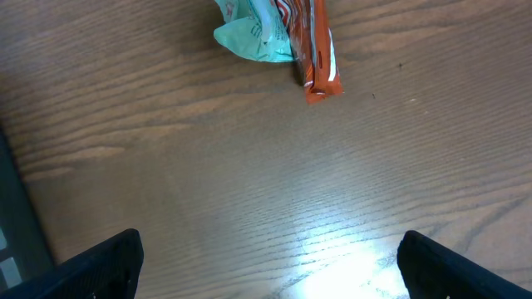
alignment offset from the gripper axis to the teal packet - 1.2 cm to the left / 6.0 cm up
range to the orange bar wrapper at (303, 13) from gripper tips - 21.0 cm
the teal packet forward separation from fingertips along the gripper's pointing direction - 17.3 cm
